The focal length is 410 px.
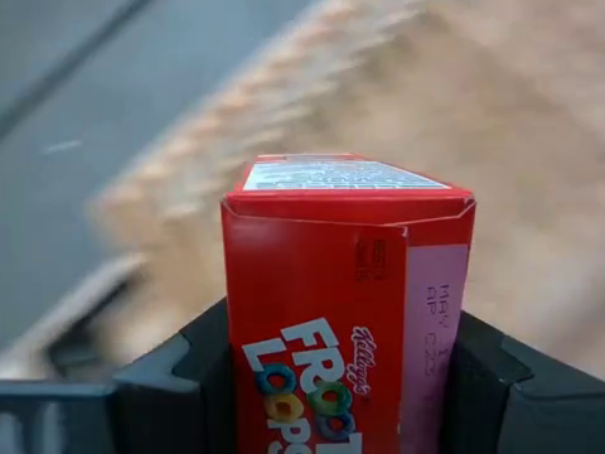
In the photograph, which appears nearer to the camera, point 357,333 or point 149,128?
point 357,333

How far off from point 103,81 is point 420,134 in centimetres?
169.5

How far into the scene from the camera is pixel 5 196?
160.6 cm

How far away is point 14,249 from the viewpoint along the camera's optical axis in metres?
1.537

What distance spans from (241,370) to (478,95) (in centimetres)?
26.8

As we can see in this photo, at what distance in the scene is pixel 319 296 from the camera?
6.6cm

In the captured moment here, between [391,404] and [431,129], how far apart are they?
24.3cm

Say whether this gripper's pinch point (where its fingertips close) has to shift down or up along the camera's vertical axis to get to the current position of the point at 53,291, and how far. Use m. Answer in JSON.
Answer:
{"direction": "down", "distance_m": 0.214}

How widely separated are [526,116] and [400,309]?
0.820 ft

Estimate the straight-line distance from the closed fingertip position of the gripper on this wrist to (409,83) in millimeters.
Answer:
229

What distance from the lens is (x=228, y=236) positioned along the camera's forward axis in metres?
0.065

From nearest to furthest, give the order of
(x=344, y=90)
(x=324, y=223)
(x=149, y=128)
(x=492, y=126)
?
1. (x=324, y=223)
2. (x=492, y=126)
3. (x=344, y=90)
4. (x=149, y=128)

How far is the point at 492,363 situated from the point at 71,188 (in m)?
1.743

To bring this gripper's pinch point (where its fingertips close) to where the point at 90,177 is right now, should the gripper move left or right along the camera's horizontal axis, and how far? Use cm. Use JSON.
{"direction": "left", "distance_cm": 81.5}

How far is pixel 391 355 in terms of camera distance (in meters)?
0.068

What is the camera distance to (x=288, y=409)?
0.236ft

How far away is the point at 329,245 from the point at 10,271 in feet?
6.022

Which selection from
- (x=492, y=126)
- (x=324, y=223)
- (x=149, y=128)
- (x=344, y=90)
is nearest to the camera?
(x=324, y=223)

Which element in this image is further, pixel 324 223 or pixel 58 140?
pixel 58 140

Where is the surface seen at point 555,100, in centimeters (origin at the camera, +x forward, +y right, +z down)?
(26.7, 16.5, -8.3)

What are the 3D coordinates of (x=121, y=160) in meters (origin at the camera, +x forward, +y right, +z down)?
(1.517, -0.678, -0.248)

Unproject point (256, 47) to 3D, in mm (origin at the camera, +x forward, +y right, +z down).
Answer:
(1506, -170, -663)

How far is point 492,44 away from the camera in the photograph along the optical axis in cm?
27.9

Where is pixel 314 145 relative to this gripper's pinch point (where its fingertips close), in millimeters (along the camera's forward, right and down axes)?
(189, 0, -79)

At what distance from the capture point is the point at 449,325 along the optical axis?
68 mm

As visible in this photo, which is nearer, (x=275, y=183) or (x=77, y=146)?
(x=275, y=183)

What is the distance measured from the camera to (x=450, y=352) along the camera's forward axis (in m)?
0.074
